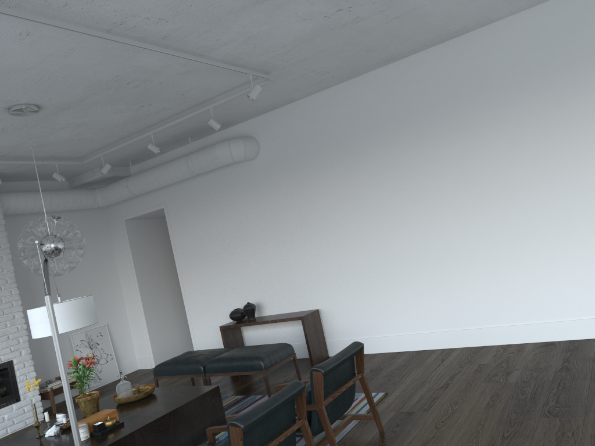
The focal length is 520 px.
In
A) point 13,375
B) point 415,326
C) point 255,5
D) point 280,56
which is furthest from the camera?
point 13,375

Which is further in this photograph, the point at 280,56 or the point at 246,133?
the point at 246,133

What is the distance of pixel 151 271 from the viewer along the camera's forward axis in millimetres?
8631

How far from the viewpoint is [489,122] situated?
525cm

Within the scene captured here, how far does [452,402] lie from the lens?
410 cm

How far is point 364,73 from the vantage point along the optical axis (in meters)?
5.90

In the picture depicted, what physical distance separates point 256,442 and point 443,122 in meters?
3.94

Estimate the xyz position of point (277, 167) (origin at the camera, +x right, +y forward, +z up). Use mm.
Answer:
(-260, 6683, 720)

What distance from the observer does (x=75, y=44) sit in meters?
3.65

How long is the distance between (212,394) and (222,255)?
297 centimetres

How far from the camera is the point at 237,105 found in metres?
6.06

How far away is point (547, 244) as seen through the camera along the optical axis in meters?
5.07

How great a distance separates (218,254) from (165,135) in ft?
5.97

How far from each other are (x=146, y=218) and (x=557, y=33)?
21.6 ft

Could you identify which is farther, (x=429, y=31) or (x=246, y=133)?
(x=246, y=133)

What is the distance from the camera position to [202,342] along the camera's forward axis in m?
7.69

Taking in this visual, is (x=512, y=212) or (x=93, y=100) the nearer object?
(x=93, y=100)

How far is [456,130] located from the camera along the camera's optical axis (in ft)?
17.8

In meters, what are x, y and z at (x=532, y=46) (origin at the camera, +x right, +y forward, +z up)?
(2.27, 4.97, 1.71)

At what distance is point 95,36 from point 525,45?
3928 mm

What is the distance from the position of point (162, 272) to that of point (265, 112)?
12.0 ft

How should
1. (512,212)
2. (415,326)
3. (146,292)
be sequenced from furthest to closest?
(146,292) → (415,326) → (512,212)

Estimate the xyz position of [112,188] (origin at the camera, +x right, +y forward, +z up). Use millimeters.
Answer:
(-2799, 7793, 523)
